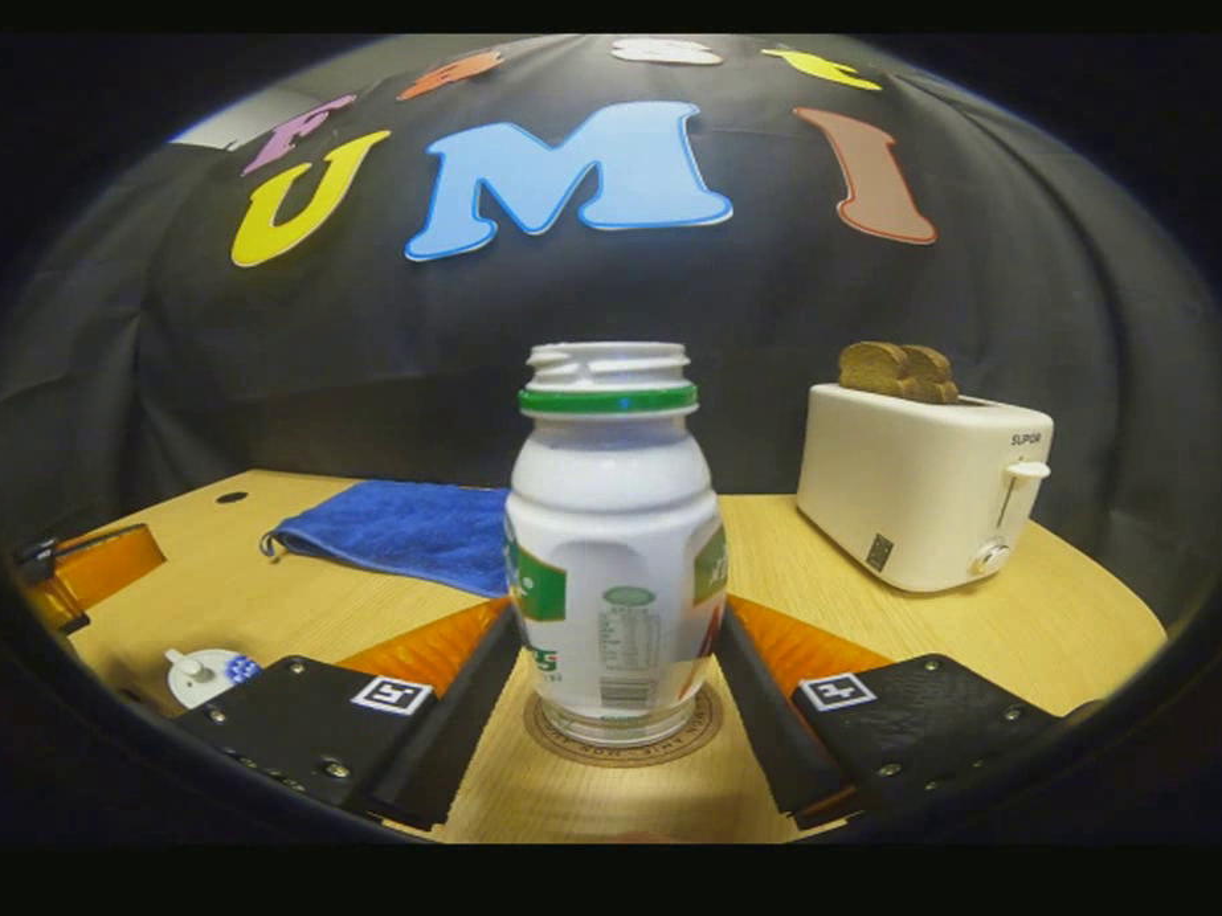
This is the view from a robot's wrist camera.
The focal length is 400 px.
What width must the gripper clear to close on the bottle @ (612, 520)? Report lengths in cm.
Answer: 5.8 centimeters
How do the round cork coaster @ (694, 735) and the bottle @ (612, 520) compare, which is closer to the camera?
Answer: the bottle
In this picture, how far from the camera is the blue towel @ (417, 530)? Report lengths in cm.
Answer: 29.9 centimeters
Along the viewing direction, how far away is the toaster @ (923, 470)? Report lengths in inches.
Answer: 6.5 inches
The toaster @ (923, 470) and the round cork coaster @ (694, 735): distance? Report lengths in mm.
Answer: 201 millimeters
